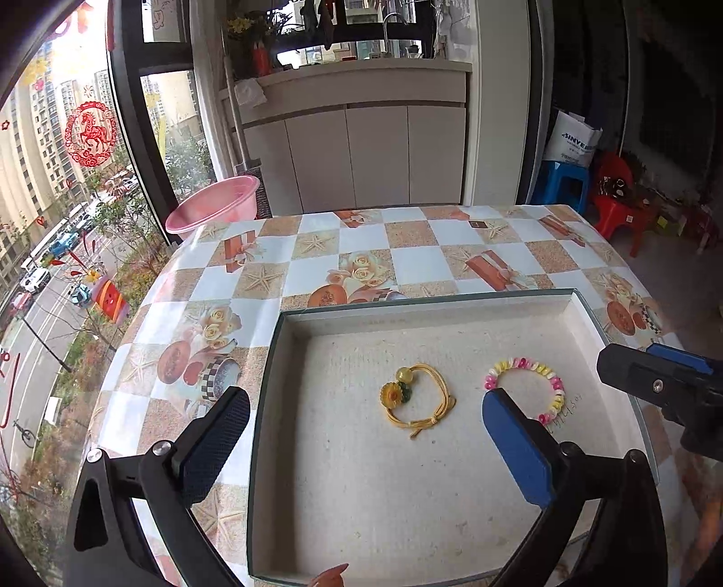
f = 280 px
Operator: Is point [278, 281] more in the foreground than point [406, 379]?
Robot: no
Operator: Point [321, 194] is how far from point [501, 312]? In metres, please. Reply in plain English.
Robot: Just about 1.345 meters.
Operator: what depth is point [360, 117] at
In metres, please. Reply in plain English.
Robot: It's about 1.072 meters away.
Operator: I need to know if point [139, 283] is closer than 2 meters to the camera.
Robot: yes
Operator: How far away does point [501, 312] sit from the point where this was shot? In metres, please. Reply in plain English.
Robot: Approximately 0.241 meters.
Operator: depth from camera for point [321, 194]
In metres, please. Reply in plain English.
Robot: About 1.384 meters from the camera.
